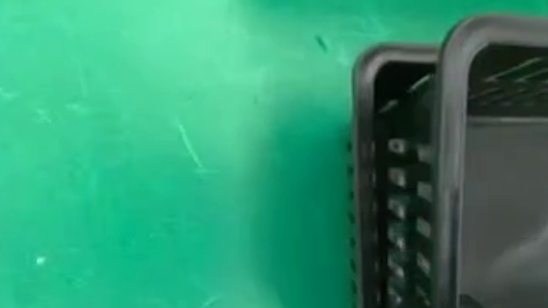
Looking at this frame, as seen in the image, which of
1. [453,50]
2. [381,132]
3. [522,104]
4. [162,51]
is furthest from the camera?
[162,51]

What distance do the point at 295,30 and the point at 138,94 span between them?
4.8cm

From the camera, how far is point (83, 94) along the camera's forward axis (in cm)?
16.6

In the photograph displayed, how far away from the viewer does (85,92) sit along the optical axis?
166 mm

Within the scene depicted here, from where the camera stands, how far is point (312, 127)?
0.579 ft

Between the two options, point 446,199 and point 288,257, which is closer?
point 446,199

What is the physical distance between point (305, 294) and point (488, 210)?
0.205 ft

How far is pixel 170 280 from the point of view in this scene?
169 mm

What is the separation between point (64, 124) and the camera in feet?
0.541

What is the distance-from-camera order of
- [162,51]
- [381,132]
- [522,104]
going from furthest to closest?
1. [162,51]
2. [522,104]
3. [381,132]

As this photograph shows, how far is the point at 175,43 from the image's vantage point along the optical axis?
0.170 meters

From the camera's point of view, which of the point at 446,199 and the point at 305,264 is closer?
the point at 446,199

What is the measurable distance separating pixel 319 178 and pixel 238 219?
0.027 metres

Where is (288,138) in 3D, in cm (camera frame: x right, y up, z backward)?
(0.5, 0.4, -17.5)

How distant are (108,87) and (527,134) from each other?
12.0cm

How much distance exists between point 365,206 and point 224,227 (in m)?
0.055

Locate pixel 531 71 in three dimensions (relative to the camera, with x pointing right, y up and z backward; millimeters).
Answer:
(49, 16, -105)

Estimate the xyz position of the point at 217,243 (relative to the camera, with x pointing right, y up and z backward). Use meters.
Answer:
(-0.016, -0.027, -0.172)

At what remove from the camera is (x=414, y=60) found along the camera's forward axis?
0.404ft

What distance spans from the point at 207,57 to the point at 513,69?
0.092 meters

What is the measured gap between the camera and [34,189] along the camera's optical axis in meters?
0.164

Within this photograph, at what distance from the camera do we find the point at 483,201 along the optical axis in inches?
6.43
